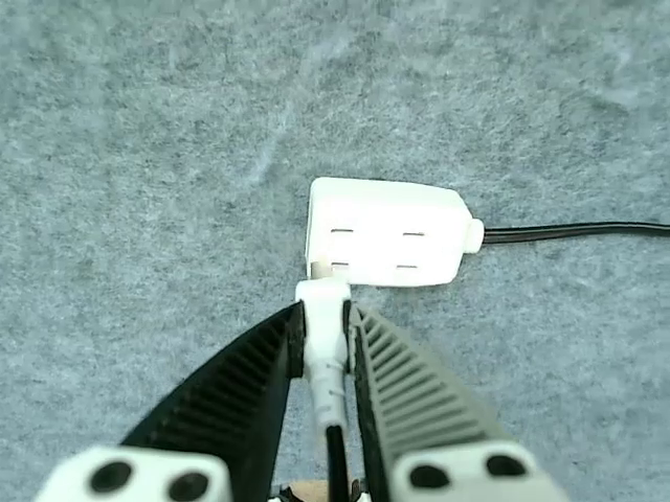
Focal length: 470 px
Input: From the camera, how far is the white two-prong plug at pixel 324,340?
(A) 214 mm
(B) 130 mm
(C) 79 mm
Output: B
Input: Would you say pixel 382,95 sits under 80 mm away from the camera?
(A) No
(B) Yes
Output: A
Input: Which is closer to where the photo was taken from, pixel 598,407 or the white outlet block at pixel 384,232?
(A) pixel 598,407
(B) the white outlet block at pixel 384,232
Output: B
Input: Could you check which is nearer to the camera, pixel 141,349 or pixel 506,140?
(A) pixel 506,140
(B) pixel 141,349
Output: A
Input: Camera-to-pixel 163,61 range?
(A) 73 mm
(B) 256 mm
(C) 39 mm
(D) 136 mm
Output: D
Input: Depth reading at pixel 235,22?
(A) 82 mm
(B) 130 mm
(C) 51 mm
Output: B
Input: Estimate, in the real 3D scene, the distance from the white two-prong plug at pixel 324,340 to the white outlet block at pixel 384,232.
(A) 22 mm
(B) 38 mm
Output: B
Input: distance from camera to pixel 578,397?
(A) 209 mm
(B) 304 mm
(C) 144 mm
(D) 99 mm
Output: A
